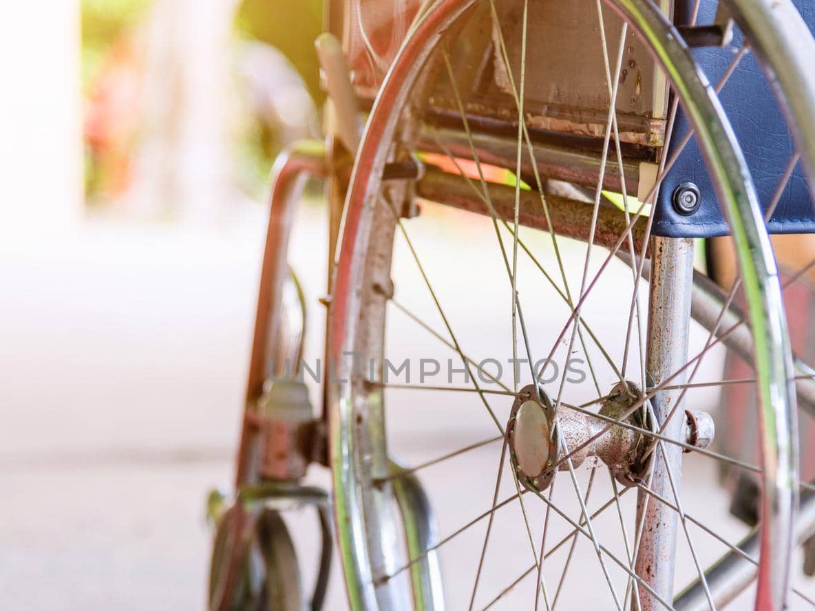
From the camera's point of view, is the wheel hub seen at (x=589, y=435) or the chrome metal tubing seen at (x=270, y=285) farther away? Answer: The chrome metal tubing
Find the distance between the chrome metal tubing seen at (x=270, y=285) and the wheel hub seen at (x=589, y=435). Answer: 480 mm
